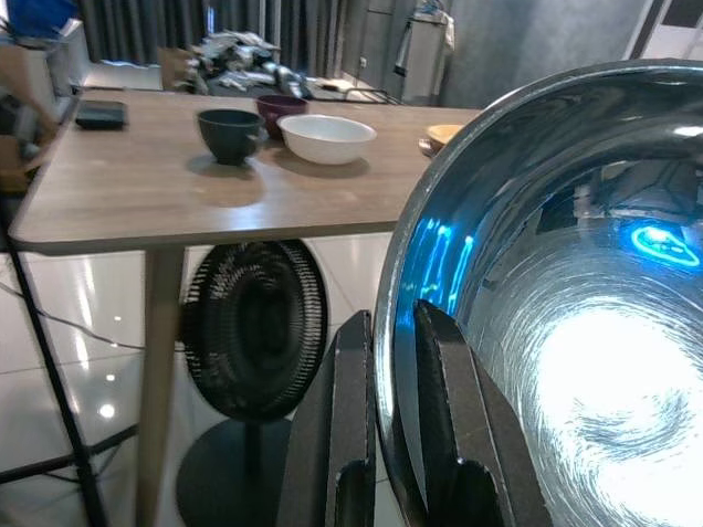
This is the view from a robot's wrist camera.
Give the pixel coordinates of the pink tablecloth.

The camera can't see the pink tablecloth from here.

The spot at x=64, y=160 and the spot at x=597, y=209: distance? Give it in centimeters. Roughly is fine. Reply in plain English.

Measured point to point, the spot at x=64, y=160 and the spot at x=597, y=209 are 62 centimeters apart.

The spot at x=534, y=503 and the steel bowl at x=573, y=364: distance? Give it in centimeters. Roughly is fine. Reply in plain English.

The steel bowl at x=573, y=364 lies at a distance from the spot at x=534, y=503 of about 7 centimeters.

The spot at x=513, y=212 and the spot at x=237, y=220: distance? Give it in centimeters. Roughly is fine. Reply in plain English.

The straight-line distance between the spot at x=513, y=212 and the spot at x=237, y=220 is 40 centimeters.

